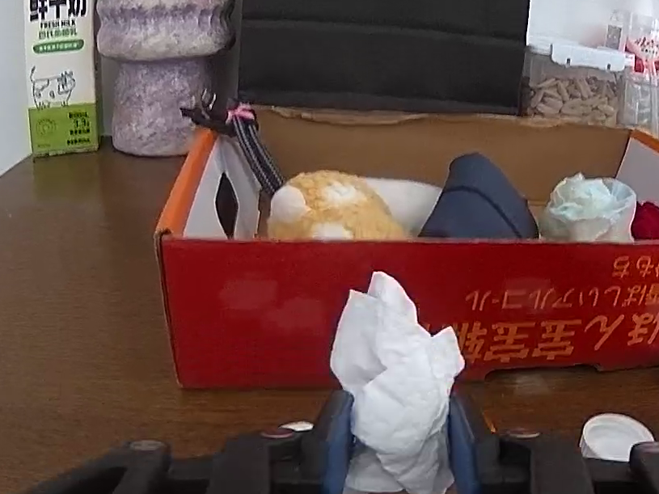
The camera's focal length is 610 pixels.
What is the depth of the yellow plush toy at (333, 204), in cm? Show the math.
Real size ≈ 5.9 cm
Endpoints: (271, 204), (387, 205)
Size in the image = √((387 - 271)² + (205 - 204)²) = 116 px
Distance from the camera = focal length × real size / size in the image = 610 × 5.9 / 116 = 31.0 cm
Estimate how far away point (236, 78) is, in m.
0.562
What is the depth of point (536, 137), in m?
0.455
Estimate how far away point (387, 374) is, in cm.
13.9
